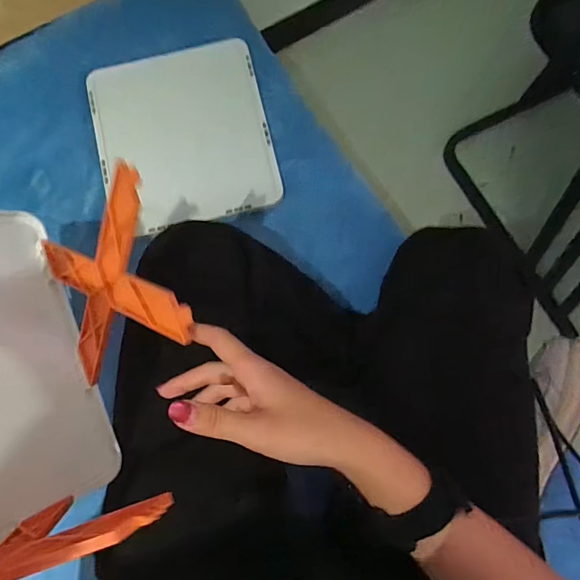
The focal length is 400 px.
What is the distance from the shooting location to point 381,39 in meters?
1.159

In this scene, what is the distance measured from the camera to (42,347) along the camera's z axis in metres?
0.360

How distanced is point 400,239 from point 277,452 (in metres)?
0.370

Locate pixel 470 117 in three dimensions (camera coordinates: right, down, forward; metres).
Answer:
(0.503, -0.481, 1.128)

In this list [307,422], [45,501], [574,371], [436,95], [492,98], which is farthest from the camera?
[436,95]

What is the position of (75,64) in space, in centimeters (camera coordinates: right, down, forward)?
(-30.7, -32.3, 57.8)

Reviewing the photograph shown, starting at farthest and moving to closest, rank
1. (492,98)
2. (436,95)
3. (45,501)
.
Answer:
(436,95), (492,98), (45,501)

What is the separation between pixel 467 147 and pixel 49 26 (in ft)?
3.319

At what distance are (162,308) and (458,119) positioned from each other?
1154 millimetres

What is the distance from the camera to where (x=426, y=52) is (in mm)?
1130

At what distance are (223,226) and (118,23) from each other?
0.392 metres

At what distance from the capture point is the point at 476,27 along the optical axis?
3.399 ft

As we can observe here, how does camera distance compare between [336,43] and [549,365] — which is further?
[336,43]

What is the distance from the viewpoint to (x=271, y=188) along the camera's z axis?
55.1cm

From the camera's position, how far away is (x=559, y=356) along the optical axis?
1.538 feet

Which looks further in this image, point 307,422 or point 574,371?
point 574,371

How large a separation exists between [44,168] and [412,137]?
3.475 feet

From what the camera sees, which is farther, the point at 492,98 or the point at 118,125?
the point at 492,98

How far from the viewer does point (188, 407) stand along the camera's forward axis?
0.810ft

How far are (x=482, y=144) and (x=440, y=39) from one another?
30.4 centimetres

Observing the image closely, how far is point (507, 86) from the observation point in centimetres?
102.9

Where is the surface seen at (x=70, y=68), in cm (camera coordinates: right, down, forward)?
(-31.2, -31.6, 57.7)

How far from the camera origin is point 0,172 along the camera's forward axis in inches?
21.79
